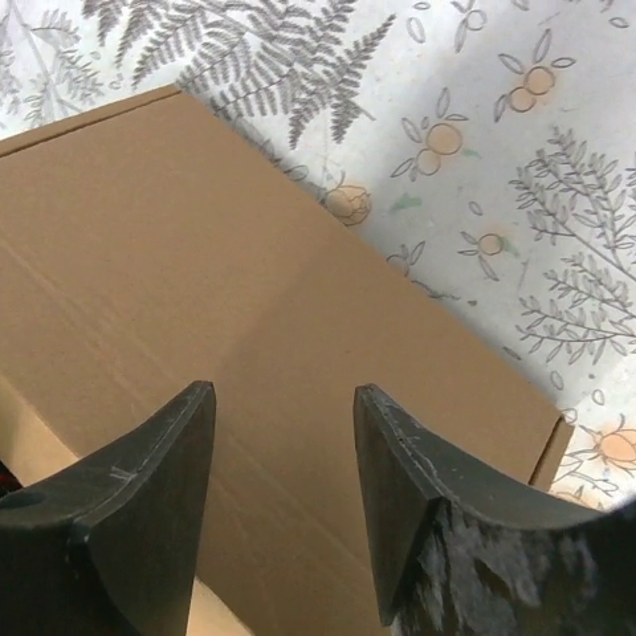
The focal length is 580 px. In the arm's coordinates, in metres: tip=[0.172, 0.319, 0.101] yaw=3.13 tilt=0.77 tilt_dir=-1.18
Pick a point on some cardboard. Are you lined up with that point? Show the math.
Cardboard: at (100, 264)
Where the gripper would land if lowered straight down: (318, 368)
Error right in the image ≈ -0.060 m
Error up in the image ≈ 0.032 m
Image right, in the arm's axes = (cos(yaw), sin(yaw)) = (cos(3.13), sin(3.13)) = (-1.000, 0.012)
Image up, in the arm's axes = (-sin(yaw), cos(yaw)) = (-0.012, -1.000)
Move = error right × image right + error up × image up = -0.060 × (-1.000, 0.012) + 0.032 × (-0.012, -1.000) = (0.060, -0.033) m
Goal = tip + move = (0.172, 0.319) + (0.060, -0.033) = (0.232, 0.286) m
Distance to move = √(0.060² + (-0.033)²) = 0.068 m
Lined up (within 0.02 m)? 0.068 ≥ 0.02, so no
